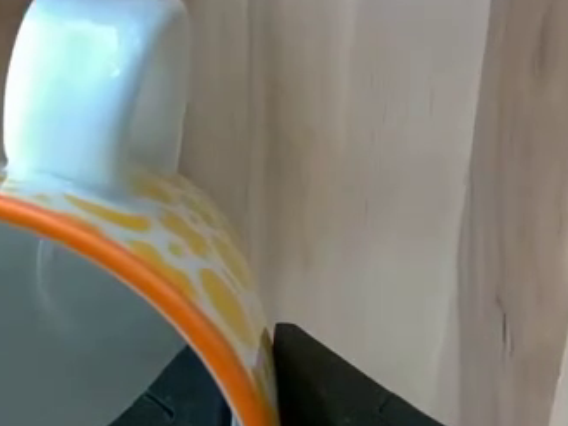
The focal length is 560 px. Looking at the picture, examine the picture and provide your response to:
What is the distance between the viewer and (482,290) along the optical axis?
22.2 centimetres

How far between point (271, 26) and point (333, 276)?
0.312ft

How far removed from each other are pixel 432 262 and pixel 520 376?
0.192 feet

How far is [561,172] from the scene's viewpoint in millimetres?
215

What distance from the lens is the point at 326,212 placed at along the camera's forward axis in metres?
0.22

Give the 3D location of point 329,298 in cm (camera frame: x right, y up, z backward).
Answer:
(1.7, -3.4, -22.2)

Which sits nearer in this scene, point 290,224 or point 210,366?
point 210,366

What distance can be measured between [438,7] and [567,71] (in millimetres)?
49

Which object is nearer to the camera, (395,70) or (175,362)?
(175,362)

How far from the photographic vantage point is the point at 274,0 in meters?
0.20

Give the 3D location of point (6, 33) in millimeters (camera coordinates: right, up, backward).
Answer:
(-104, 67, -202)

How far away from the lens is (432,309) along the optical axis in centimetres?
22.3

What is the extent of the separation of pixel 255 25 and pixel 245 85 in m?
0.02

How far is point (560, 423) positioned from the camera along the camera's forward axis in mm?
231

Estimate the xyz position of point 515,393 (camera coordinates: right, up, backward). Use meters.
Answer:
(0.090, -0.071, -0.229)

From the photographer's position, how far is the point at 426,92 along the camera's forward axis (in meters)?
0.21

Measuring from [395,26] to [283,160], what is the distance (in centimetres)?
6.0

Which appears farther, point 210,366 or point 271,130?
point 271,130

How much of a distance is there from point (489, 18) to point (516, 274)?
3.63 inches

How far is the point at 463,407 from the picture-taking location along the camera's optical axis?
0.754 ft

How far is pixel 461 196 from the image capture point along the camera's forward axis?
21.6cm
